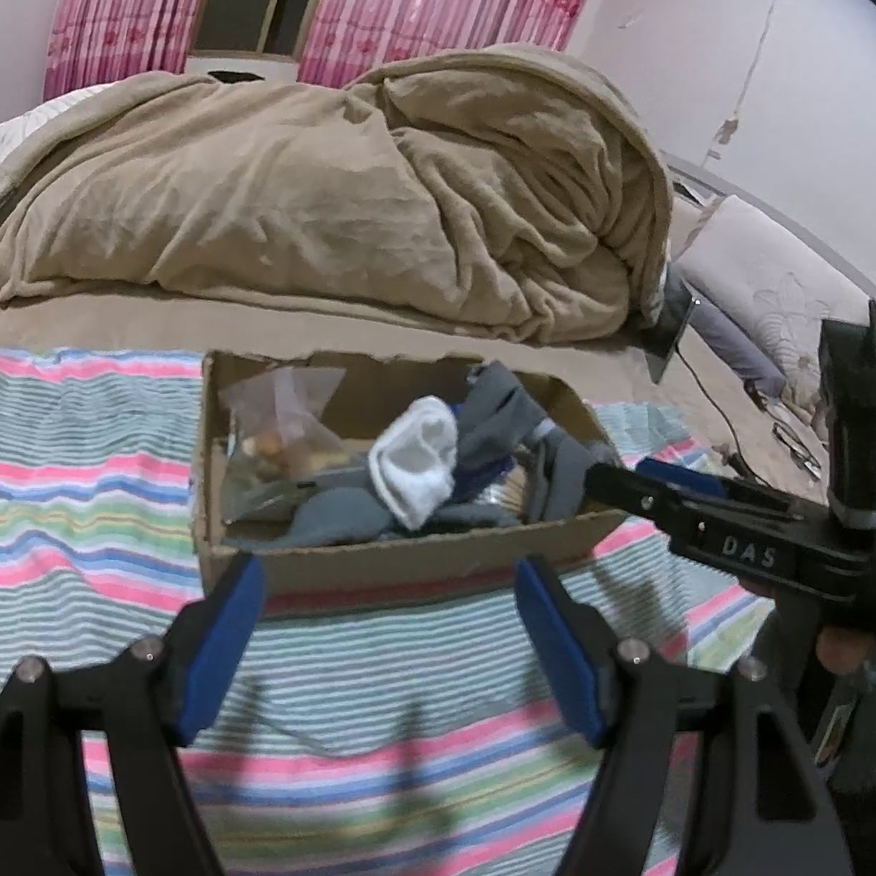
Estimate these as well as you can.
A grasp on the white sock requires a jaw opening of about 5 cm.
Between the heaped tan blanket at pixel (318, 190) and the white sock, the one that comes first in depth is the white sock.
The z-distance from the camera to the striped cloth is 20 cm.
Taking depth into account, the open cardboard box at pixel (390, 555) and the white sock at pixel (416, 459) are 4 cm apart.
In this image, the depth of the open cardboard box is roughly 19 cm.
